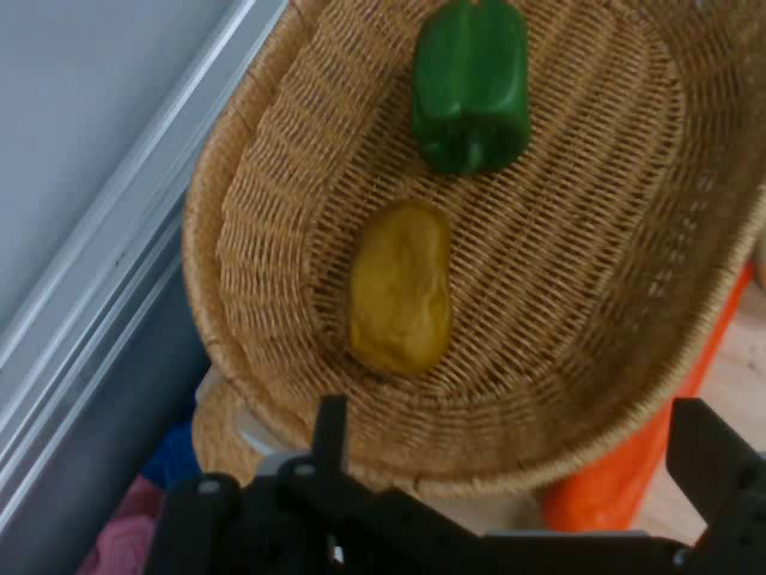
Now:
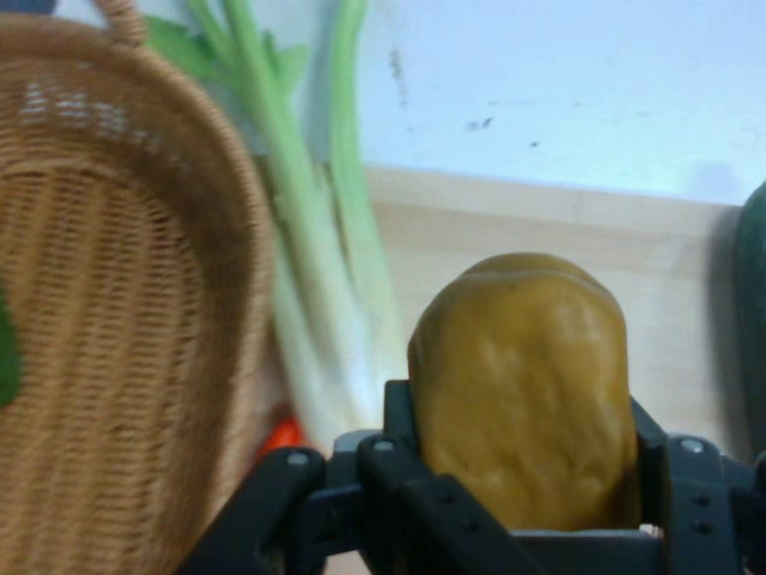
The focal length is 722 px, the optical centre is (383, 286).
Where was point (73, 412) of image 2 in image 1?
[547, 194]
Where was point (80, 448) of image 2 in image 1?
[547, 224]
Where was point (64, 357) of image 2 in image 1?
[549, 149]
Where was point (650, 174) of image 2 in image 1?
out of view
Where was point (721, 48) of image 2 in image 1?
out of view
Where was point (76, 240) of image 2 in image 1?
[582, 57]
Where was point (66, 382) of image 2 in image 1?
[546, 168]
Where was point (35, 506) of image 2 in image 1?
[499, 256]
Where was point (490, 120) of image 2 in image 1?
out of view
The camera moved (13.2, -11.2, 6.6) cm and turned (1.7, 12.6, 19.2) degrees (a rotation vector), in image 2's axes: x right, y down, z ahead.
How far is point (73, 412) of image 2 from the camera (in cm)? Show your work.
Match in image 1: (547, 194)
Lens distortion: small
Without the rotation = (547, 194) rotated by (-1.7, -12.6, -19.2) degrees = (353, 195)
Shift in x = 353 - 73 = 280 px
Pixels from centre = 353 - 383 = -30 px
Depth = (focal length * move right - pixels from centre * move ahead) / shift = (722 * 13.2 - (-30) * 6.6) / 280 = (9530.4 - (-198)) / 280 = 9728.4 / 280 = 34.7 cm
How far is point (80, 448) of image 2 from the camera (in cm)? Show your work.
Match in image 1: (547, 224)
Lens distortion: small
Without the rotation = (547, 224) rotated by (-1.7, -12.6, -19.2) degrees = (363, 223)
Shift in x = 363 - 80 = 283 px
Pixels from centre = 363 - 383 = -20 px
Depth = (focal length * move right - pixels from centre * move ahead) / shift = (722 * 13.2 - (-20) * 6.6) / 283 = (9530.4 - (-132)) / 283 = 9662.4 / 283 = 34.1 cm
